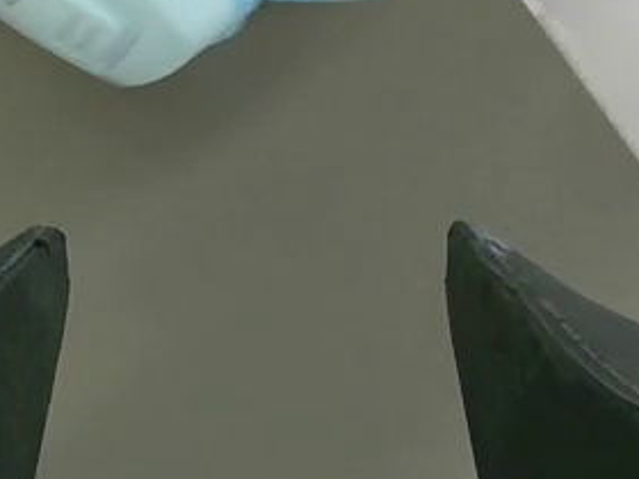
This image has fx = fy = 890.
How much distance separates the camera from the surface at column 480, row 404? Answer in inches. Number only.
5.3
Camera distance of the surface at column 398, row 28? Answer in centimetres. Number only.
33.1
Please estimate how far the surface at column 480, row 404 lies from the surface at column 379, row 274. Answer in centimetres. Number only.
18.6
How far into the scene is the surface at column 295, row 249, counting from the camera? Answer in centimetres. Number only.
31.0
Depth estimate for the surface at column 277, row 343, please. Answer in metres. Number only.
0.305
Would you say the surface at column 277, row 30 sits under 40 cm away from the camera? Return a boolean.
true
